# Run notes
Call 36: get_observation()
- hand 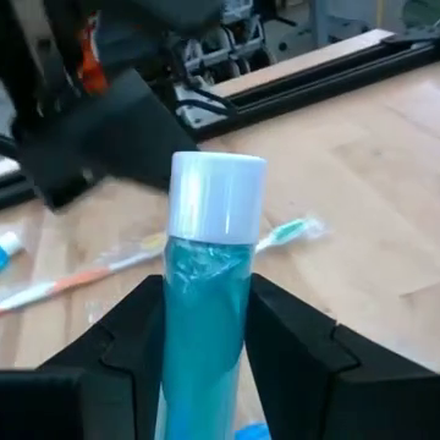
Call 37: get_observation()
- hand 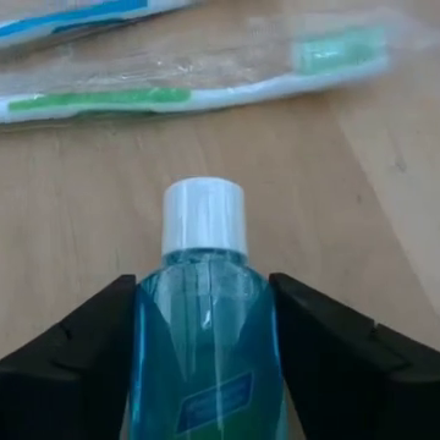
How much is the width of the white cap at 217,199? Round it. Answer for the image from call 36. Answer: 0.02 meters
